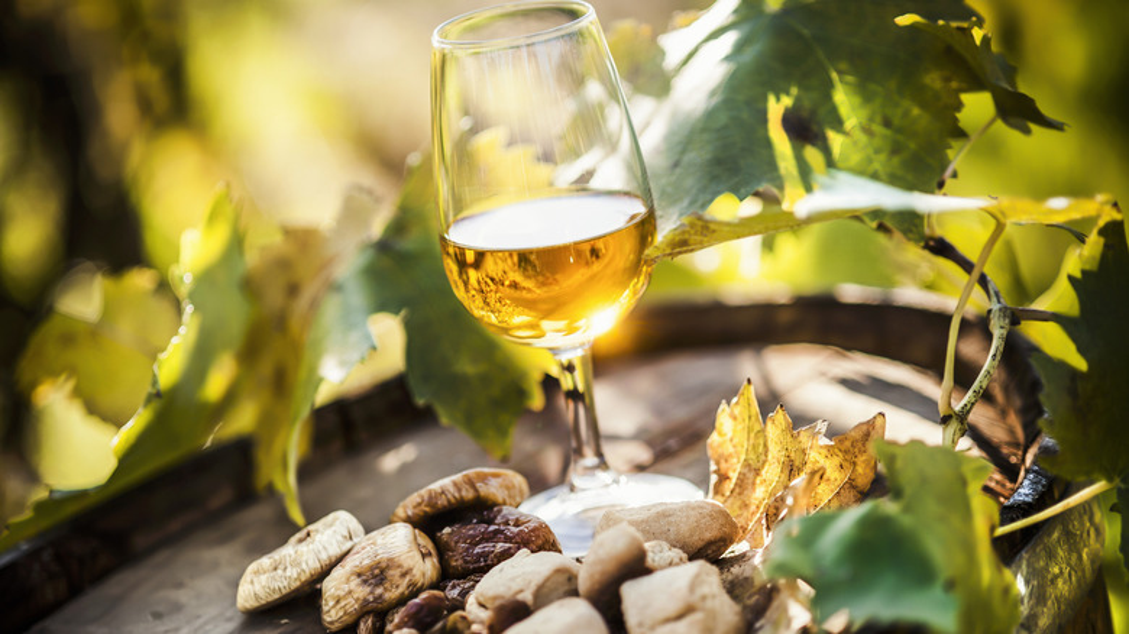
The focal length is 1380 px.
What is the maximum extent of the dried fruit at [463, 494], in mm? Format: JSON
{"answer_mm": 42}
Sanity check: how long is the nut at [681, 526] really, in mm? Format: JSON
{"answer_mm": 40}
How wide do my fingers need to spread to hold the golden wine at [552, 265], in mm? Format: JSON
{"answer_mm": 64}
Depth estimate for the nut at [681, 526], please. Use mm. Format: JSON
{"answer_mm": 390}
